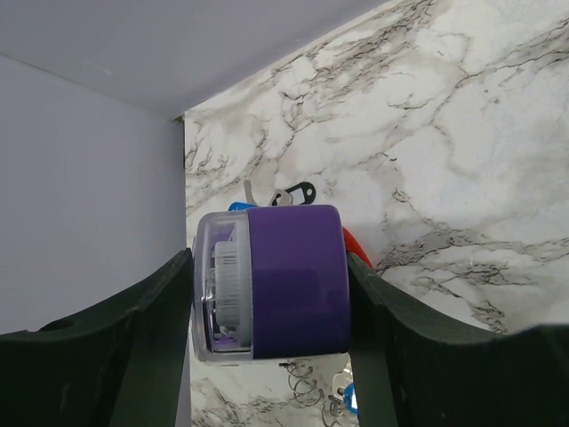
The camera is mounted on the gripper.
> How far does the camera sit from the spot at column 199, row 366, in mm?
372
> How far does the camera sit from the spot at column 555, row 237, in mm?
207
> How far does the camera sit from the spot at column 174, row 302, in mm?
112
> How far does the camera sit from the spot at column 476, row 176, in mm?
236
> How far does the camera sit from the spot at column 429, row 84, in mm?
260
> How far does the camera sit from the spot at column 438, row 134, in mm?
253
